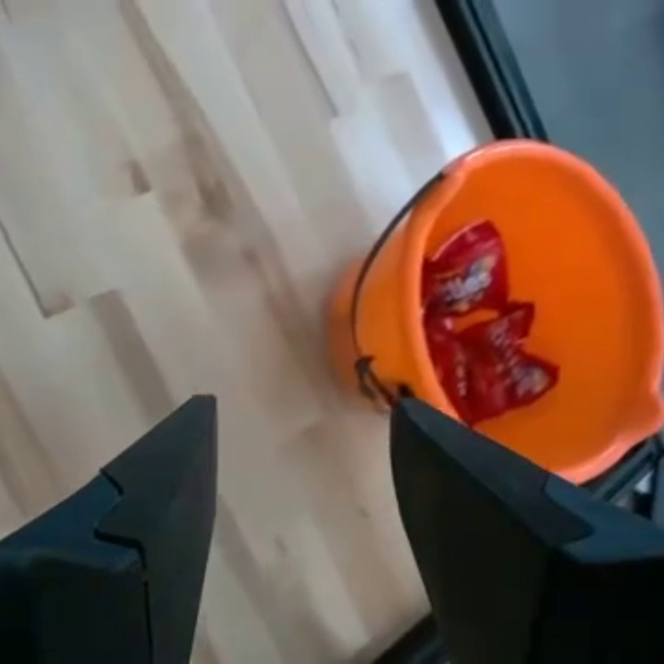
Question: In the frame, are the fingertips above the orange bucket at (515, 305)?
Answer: no

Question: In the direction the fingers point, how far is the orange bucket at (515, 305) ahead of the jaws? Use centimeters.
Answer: 26.1 centimeters

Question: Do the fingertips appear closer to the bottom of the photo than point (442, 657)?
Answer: no

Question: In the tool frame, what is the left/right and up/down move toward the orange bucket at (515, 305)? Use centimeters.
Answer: right: 14.6 centimeters; down: 6.2 centimeters

